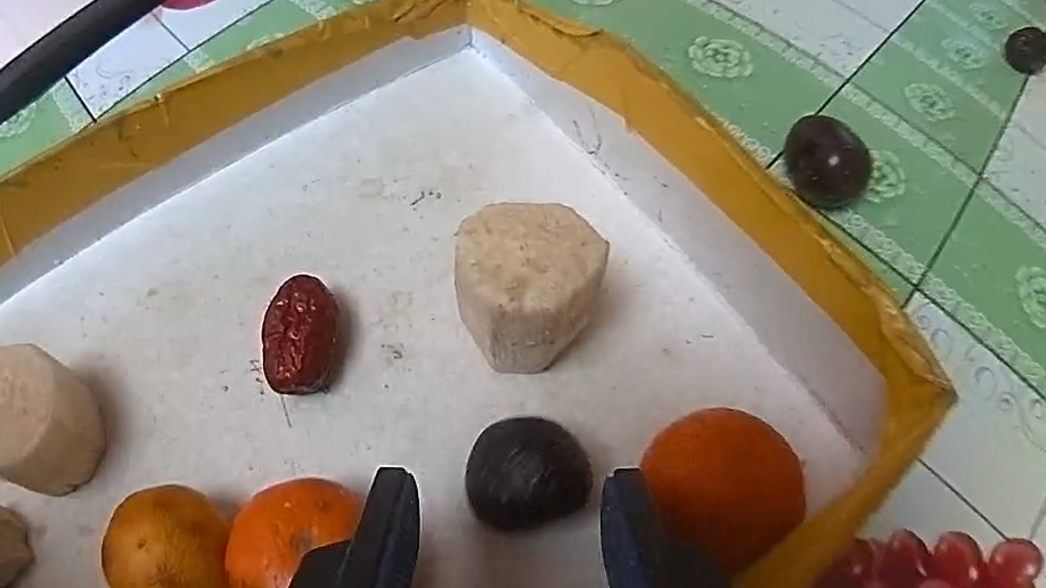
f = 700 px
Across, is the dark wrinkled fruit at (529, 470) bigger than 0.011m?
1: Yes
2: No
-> 1: Yes
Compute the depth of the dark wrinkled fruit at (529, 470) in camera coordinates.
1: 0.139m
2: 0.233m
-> 1: 0.139m
